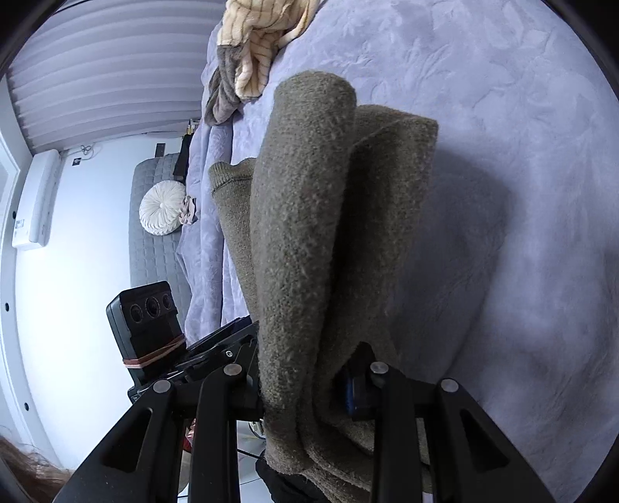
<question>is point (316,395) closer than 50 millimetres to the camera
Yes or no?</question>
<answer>no</answer>
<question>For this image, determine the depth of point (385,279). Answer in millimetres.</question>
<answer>about 75 millimetres</answer>
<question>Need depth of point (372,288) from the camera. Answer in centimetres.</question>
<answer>about 7.6 centimetres</answer>
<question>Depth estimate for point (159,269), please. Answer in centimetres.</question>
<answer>about 127.5 centimetres</answer>
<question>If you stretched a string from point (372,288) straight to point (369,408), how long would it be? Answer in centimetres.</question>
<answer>about 4.1 centimetres</answer>
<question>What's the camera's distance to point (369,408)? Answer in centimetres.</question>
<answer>about 6.5 centimetres</answer>
